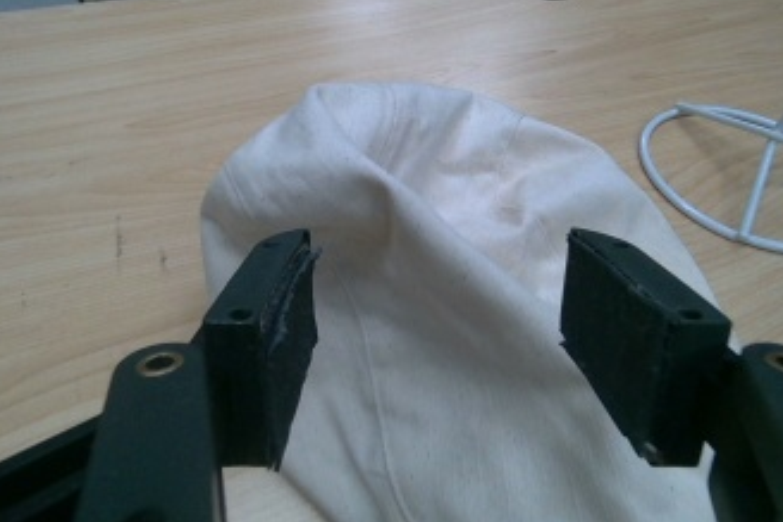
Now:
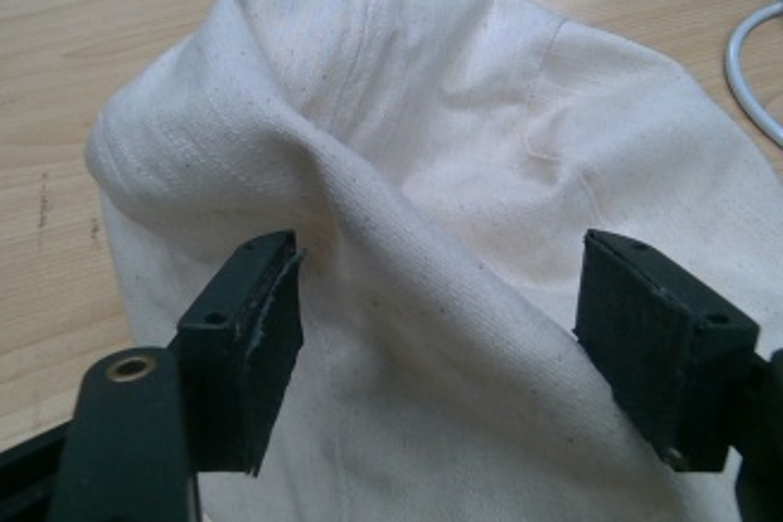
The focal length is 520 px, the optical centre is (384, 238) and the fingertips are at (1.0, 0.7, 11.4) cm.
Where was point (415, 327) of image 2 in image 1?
[443, 298]
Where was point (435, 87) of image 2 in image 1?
[434, 158]
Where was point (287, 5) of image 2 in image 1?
[345, 100]
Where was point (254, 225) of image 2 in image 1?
[332, 239]
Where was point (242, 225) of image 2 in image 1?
[321, 238]
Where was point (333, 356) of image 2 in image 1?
[371, 337]
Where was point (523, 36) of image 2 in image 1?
[495, 126]
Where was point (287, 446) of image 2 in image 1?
[335, 405]
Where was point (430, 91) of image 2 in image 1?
[431, 161]
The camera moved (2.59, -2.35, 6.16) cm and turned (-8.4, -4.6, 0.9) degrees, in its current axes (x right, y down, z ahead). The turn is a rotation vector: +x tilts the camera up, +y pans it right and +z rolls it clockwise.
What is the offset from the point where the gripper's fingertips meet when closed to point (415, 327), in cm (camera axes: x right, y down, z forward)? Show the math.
Same point in image 1: (443, 298)
Lens distortion: small
With the camera's turn undone = (443, 298) rotated by (8.4, 4.6, -0.9) degrees = (486, 220)
Shift in y = 220 − 327 = -107 px
Pixels from centre = 220 − 238 = -18 px
Depth = (focal length × move down − pixels from centre × move ahead) ÷ shift = (520 × (-2.35) − (-18) × 6.16) ÷ (-107) = (-1222 − (-110.88)) ÷ (-107) = -1111.12 ÷ (-107) = 10.4 cm
Right of the camera = (x − centre x) × depth ÷ focal length = (415 − 384) × 10.4 ÷ 520 = 0.6 cm
Down from the camera = (y − centre y) × depth ÷ focal length = (327 − 238) × 10.4 ÷ 520 = 1.8 cm
Offset = (right, down, depth) − fingertips = (0.6, 1.8, 10.4) − (1.0, 0.7, 11.4) = (-0.4, 1.1, -1.0) cm
Would the fingertips close on that exact spot? yes
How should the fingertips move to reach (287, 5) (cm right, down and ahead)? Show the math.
Same point in image 1: (345, 100)
Lens distortion: small
With the camera's turn undone = (345, 100) rotated by (8.4, 4.6, -0.9) degrees = (383, 15)
Shift in x = 383 − 287 = 96 px
Pixels from centre = 383 − 384 = -1 px
Depth = (focal length × move right − pixels from centre × move ahead) ÷ shift = (520 × 2.59 − (-1) × 6.16) ÷ 96 = (1346.8 − (-6.16)) ÷ 96 = 1352.96 ÷ 96 = 14.1 cm
Right of the camera = (x − centre x) × depth ÷ focal length = (287 − 384) × 14.1 ÷ 520 = -2.6 cm
Down from the camera = (y − centre y) × depth ÷ focal length = (5 − 238) × 14.1 ÷ 520 = -6.3 cm
Offset = (right, down, depth) − fingertips = (-2.6, -6.3, 14.1) − (1.0, 0.7, 11.4) = (-3.6, -7.0, 2.7) cm
Would the fingertips close on that exact spot? no
